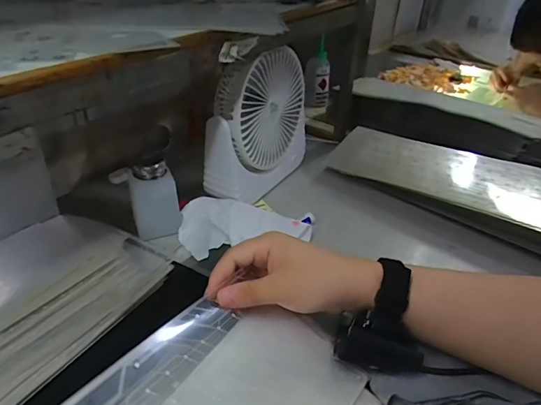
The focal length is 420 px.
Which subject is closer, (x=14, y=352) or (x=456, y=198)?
(x=14, y=352)

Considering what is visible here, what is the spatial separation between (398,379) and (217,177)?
325 millimetres

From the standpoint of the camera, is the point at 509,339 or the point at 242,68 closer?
the point at 509,339

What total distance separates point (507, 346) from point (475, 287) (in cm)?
5.3

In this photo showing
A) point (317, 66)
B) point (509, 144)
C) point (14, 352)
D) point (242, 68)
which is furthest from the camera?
point (317, 66)

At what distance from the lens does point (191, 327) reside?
34.7cm

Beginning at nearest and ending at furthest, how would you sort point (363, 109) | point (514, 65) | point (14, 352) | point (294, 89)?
point (14, 352) < point (294, 89) < point (363, 109) < point (514, 65)

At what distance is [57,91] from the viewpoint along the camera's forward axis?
28.7cm

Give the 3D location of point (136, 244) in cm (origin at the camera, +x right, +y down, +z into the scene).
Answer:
(-16.1, 5.0, 50.3)

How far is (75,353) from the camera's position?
1.225 ft

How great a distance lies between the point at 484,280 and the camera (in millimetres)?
363

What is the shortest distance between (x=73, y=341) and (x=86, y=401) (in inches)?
4.21

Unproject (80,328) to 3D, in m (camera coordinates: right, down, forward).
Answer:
(-0.177, 0.117, 0.387)

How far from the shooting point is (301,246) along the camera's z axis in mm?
377

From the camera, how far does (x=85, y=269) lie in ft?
1.37

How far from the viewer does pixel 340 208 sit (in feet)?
2.00

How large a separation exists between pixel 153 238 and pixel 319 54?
0.57 m

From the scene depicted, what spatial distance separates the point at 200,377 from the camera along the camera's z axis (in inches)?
12.86

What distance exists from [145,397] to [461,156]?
0.54 metres

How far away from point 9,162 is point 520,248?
1.971 feet

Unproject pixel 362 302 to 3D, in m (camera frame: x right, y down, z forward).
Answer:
(0.080, 0.087, 0.365)

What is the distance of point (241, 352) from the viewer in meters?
0.35

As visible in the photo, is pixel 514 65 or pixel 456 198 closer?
pixel 456 198
